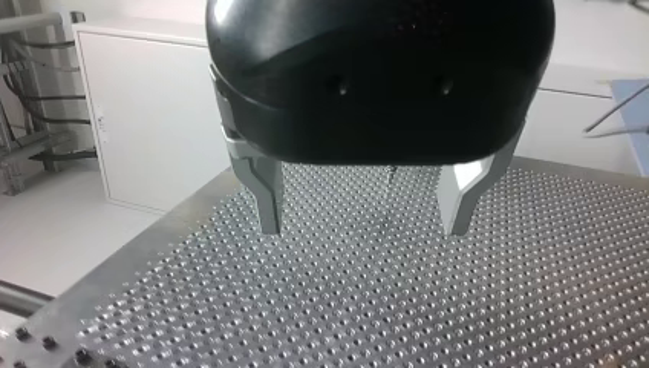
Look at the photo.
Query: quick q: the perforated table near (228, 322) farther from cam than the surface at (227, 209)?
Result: Nope.
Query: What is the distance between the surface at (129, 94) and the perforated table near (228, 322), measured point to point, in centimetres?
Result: 147.2
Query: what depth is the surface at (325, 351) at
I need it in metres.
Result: 0.431
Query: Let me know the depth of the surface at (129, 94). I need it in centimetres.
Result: 169.1
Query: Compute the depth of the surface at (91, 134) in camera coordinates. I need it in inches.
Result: 82.4
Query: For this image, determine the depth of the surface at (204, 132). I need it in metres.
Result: 1.662
